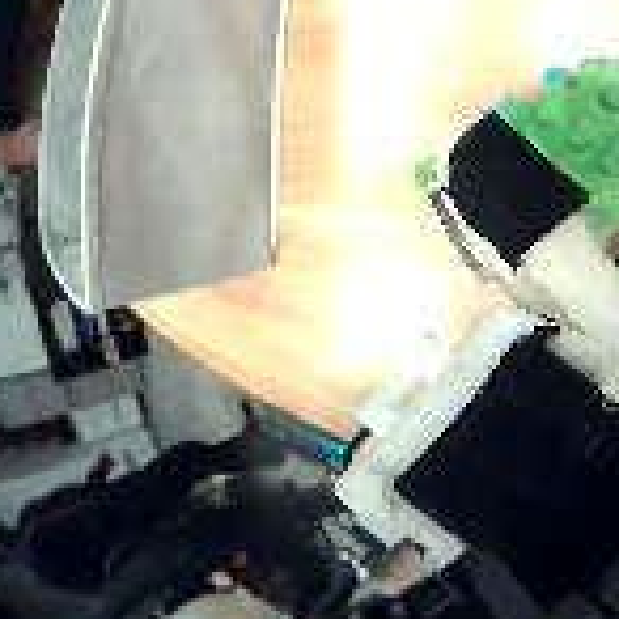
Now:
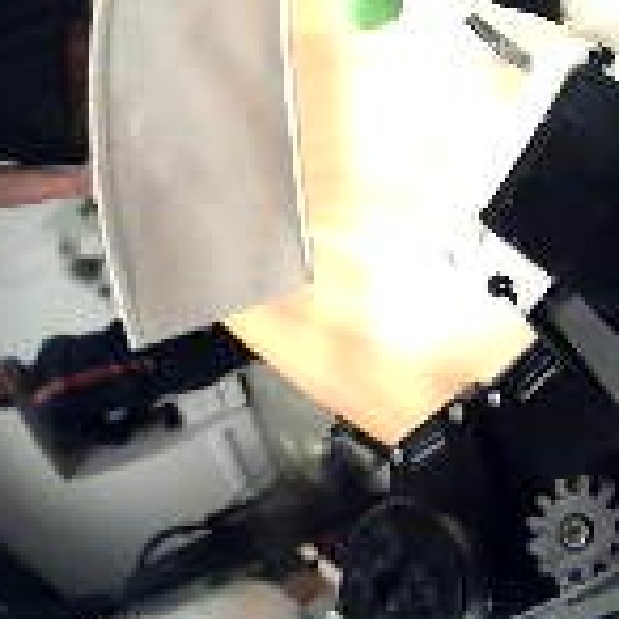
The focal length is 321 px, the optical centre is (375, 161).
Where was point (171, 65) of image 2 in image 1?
[181, 19]
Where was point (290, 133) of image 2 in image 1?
[272, 114]
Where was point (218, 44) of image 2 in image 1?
[225, 13]
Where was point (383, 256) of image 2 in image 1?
[360, 233]
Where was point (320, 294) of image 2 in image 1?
[278, 277]
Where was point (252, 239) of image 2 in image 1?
[225, 210]
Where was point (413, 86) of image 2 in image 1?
[410, 81]
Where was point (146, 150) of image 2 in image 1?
[142, 95]
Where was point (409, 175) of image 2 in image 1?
[396, 157]
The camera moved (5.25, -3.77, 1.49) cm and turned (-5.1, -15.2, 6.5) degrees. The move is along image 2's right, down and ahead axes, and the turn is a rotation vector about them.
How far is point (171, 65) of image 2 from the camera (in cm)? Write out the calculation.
Match in image 1: (181, 19)
Lens distortion: too large to triangulate
Depth ≈ 20.2 cm
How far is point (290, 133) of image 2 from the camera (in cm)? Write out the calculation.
Match in image 1: (272, 114)
Lens distortion: small
With the camera's turn undone = (272, 114) rotated by (5.1, 15.2, -6.5) degrees = (353, 94)
Shift in x = 353 − 290 = 63 px
Pixels from centre = 353 − 375 = -22 px
Depth = (focal length × move right − pixels from centre × move ahead) / shift = (321 × 5.25 − (-22) × 1.49) / 63 = (1685.25 − (-32.78)) / 63 = 1718.03 / 63 = 27.3 cm
